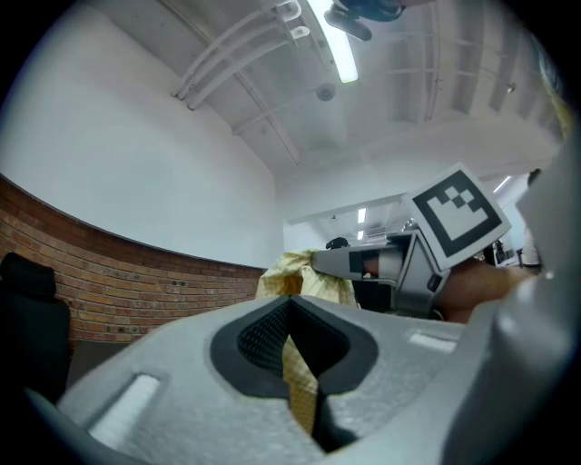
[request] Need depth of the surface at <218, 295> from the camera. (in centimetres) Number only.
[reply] 118.6
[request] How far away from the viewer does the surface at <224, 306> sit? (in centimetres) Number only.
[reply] 121.5
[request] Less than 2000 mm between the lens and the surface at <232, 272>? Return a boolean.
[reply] True
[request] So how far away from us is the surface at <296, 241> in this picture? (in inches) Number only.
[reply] 94.2
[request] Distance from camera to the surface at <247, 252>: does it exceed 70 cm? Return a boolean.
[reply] True
